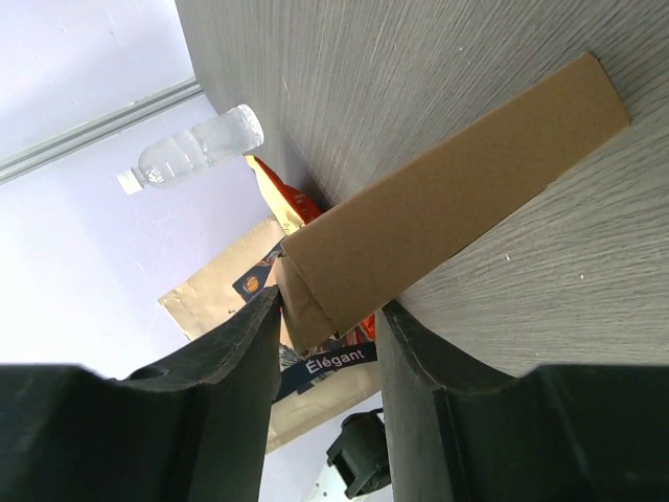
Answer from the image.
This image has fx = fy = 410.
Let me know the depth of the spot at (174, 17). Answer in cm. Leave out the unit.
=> 72.3
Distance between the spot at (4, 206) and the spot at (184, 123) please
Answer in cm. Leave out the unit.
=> 39.0
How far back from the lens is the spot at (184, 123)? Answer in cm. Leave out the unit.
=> 90.4
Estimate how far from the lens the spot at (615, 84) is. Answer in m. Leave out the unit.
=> 0.142
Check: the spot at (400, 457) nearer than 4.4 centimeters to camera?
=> nope
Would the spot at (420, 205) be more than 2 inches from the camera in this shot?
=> yep
